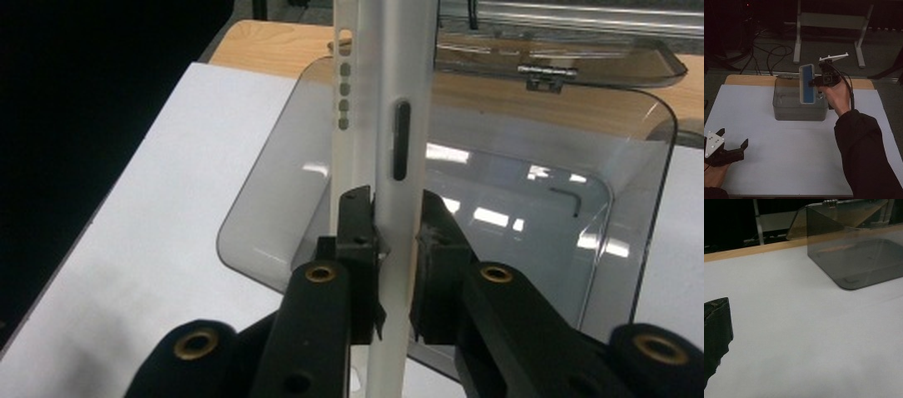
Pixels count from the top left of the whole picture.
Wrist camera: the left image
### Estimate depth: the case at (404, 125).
It's roughly 73 mm from the lens.

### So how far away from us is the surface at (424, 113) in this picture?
The surface at (424, 113) sits about 73 mm away.

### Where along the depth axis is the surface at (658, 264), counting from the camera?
Roughly 234 mm.

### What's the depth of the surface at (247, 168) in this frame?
About 391 mm from the camera.

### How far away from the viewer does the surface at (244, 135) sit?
Roughly 411 mm from the viewpoint.

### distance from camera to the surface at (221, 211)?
Its depth is about 381 mm.

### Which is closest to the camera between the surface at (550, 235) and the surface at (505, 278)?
the surface at (505, 278)

